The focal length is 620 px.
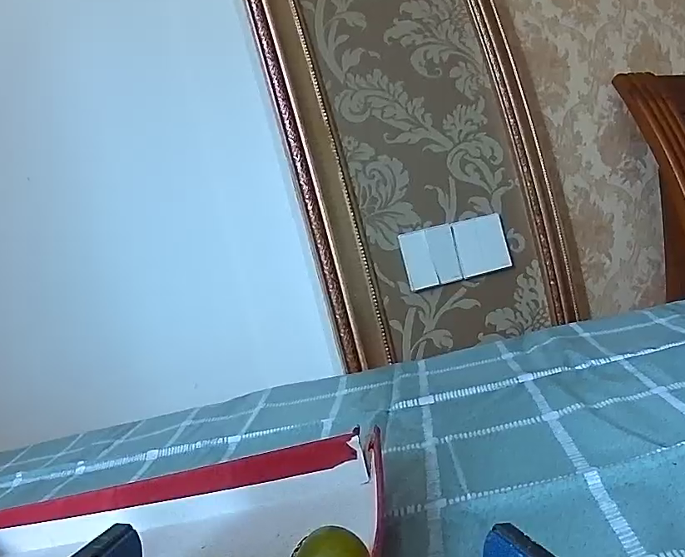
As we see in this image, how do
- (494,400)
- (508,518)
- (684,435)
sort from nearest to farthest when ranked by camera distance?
(508,518), (684,435), (494,400)

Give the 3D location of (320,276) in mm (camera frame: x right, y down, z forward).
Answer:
(-32, -3, 923)

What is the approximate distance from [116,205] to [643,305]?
0.951 m

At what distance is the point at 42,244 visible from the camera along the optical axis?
94.2cm

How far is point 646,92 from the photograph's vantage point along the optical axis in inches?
40.37

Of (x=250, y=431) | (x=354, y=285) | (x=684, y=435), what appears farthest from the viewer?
(x=354, y=285)

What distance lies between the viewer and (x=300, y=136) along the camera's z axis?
3.002ft

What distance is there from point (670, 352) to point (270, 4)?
29.81 inches

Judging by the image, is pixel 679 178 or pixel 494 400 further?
pixel 679 178

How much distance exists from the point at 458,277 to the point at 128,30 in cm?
68.6

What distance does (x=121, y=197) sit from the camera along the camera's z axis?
37.95 inches

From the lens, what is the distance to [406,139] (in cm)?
95.4

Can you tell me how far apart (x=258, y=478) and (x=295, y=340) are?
2.056 ft

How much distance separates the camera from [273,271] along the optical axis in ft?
3.291

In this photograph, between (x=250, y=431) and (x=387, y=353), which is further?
(x=387, y=353)

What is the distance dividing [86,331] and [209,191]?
0.301m

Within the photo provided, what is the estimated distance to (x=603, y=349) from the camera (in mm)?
557

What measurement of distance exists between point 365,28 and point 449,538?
2.771 feet

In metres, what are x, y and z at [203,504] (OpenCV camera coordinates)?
(-0.091, 0.146, 0.380)

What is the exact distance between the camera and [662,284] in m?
1.086

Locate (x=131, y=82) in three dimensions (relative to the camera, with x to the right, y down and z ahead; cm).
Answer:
(-34.2, -33.8, 96.5)

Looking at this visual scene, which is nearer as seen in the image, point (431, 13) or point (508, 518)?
point (508, 518)

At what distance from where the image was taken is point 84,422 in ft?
3.112
